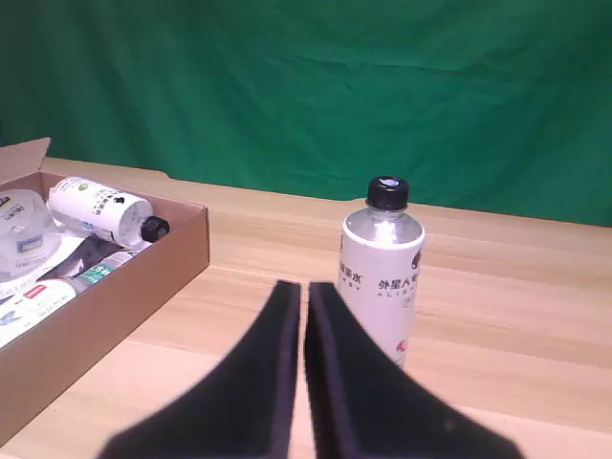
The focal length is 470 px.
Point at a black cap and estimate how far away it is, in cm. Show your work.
Position in the image: (387, 195)
Opposite edges: (368, 191), (408, 195)
Apparent span = √((408 - 368)² + (195 - 191)²) = 40 px
Actual span ≈ 2.9 cm
Depth = focal length × actual span / apparent span = 470 × 2.9 / 40 = 34.1 cm
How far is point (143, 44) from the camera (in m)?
0.804
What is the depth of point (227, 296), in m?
0.528
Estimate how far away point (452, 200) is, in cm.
78.1
